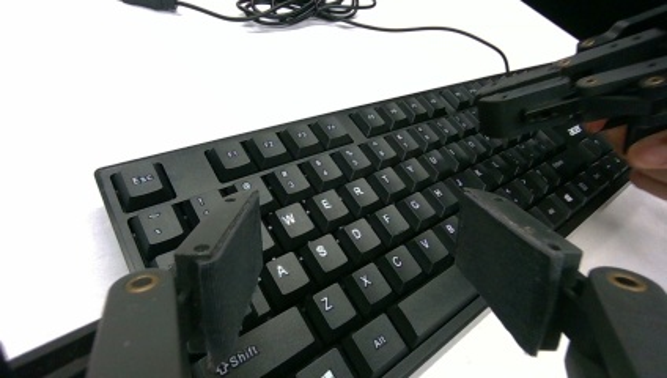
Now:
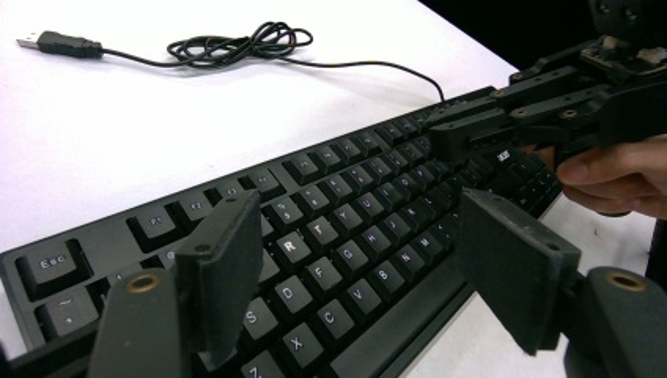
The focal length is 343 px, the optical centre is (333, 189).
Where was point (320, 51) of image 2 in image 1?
[381, 16]
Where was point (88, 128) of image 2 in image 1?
[165, 72]
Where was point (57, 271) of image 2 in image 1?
[147, 188]
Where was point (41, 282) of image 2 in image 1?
[133, 196]
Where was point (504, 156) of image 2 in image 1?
[575, 131]
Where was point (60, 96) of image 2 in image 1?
[140, 42]
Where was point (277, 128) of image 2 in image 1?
[340, 86]
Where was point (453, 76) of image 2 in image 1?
[519, 50]
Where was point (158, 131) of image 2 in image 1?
[227, 80]
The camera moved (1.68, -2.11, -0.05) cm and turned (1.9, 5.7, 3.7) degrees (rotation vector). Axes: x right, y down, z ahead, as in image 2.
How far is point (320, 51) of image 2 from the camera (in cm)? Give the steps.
In image 1: (381, 16)
Lens distortion: small
Corrected for the turn = (381, 16) rotated by (-1.9, -5.7, -3.7) degrees = (336, 30)
Disparity in y = 30 - 51 = -21 px
Pixels from centre = 30 - 189 = -159 px
Depth = (focal length × move down - pixels from centre × move ahead) / disparity = (343 × (-2.11) - (-159) × (-0.05)) / (-21) = (-723.73 - 7.95) / (-21) = -731.68 / (-21) = 34.8 cm
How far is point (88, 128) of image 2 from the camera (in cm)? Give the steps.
In image 1: (165, 72)
Lens distortion: small
Corrected for the turn = (165, 72) rotated by (-1.9, -5.7, -3.7) degrees = (115, 91)
Disparity in y = 91 - 128 = -37 px
Pixels from centre = 91 - 189 = -98 px
Depth = (focal length × move down - pixels from centre × move ahead) / disparity = (343 × (-2.11) - (-98) × (-0.05)) / (-37) = (-723.73 - 4.9) / (-37) = -728.63 / (-37) = 19.7 cm
